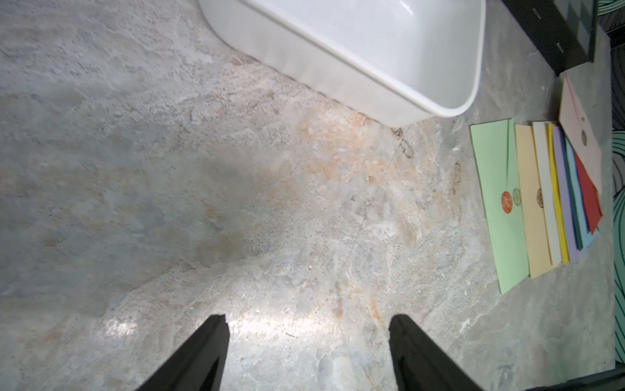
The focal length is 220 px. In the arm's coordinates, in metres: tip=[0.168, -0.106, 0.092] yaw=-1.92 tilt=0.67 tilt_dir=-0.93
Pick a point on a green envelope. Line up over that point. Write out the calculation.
Green envelope: at (493, 137)
Where the gripper would land: (265, 275)
Error right in the picture ≈ 0.319 m
Error up in the picture ≈ 0.146 m
Picture right, in the arm's axes = (cos(yaw), sin(yaw)) = (cos(-1.92), sin(-1.92)) = (-0.342, -0.940)
Picture up, in the arm's axes = (-sin(yaw), cos(yaw)) = (0.940, -0.342)
Move = error right × picture right + error up × picture up = 0.319 × (-0.342, -0.940) + 0.146 × (0.940, -0.342) = (0.028, -0.350) m
New position = tip + move = (0.168, -0.106) + (0.028, -0.350) = (0.196, -0.456) m
Distance to move = √(0.028² + (-0.350)²) = 0.351 m
Lined up before the move (within 0.02 m)? 0.351 ≥ 0.02, so no
